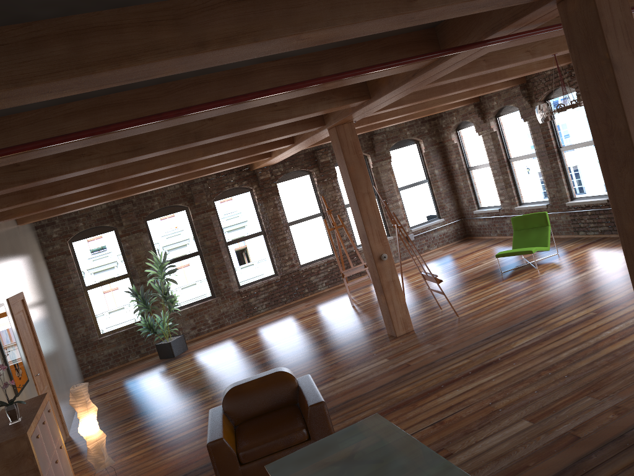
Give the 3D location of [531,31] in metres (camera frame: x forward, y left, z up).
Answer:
(4.28, -1.67, 1.41)

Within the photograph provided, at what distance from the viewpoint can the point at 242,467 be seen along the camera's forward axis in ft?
15.2

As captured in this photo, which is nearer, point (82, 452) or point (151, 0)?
point (151, 0)

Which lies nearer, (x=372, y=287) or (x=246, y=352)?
(x=246, y=352)

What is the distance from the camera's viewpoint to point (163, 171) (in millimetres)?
8203

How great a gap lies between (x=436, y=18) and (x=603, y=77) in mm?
1180

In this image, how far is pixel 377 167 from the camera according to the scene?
43.1ft

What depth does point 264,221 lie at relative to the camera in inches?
480

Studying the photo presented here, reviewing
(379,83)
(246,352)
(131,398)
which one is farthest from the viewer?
(246,352)

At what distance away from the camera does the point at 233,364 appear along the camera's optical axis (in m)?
8.79

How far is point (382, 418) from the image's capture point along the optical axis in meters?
4.10

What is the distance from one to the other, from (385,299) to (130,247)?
5.92 metres

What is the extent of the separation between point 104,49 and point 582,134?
31.2ft

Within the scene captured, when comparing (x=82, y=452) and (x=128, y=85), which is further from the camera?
(x=82, y=452)

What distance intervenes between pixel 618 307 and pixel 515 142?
5856mm

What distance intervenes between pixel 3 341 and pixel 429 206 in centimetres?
1016

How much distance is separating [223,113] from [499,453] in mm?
3395

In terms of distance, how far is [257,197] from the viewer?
1207 centimetres

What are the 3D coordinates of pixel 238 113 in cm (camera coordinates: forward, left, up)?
(563, 80, 102)

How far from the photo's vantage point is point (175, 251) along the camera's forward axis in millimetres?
11653

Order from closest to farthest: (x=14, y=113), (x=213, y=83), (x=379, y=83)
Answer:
(x=14, y=113) → (x=213, y=83) → (x=379, y=83)

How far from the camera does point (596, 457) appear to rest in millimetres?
3819

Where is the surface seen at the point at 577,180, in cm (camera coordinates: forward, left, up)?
(1034, -492, 60)
